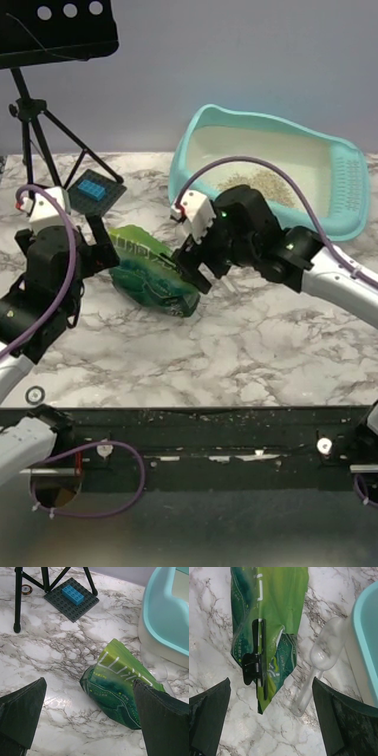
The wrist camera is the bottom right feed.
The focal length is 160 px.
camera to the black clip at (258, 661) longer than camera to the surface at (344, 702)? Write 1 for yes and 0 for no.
1
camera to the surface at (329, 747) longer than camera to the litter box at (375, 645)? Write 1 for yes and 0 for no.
0
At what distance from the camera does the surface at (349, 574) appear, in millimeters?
Approximately 398mm.
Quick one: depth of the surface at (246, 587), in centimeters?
Approximately 22.0cm.
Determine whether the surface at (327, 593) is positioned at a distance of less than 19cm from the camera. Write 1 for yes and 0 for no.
0
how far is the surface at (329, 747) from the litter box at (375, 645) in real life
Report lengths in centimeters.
Approximately 22.4cm.
